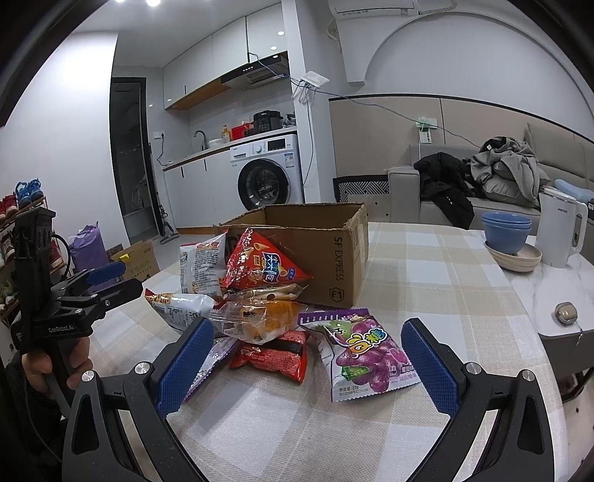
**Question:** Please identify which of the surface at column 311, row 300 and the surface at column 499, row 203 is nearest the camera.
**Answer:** The surface at column 311, row 300.

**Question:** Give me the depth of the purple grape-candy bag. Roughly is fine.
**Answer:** Approx. 18 centimetres.

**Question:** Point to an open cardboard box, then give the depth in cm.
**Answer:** column 334, row 256, 24 centimetres

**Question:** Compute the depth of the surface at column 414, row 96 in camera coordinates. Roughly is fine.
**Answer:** Approx. 177 centimetres.

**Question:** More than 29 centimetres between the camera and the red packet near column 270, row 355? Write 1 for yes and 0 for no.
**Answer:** 0

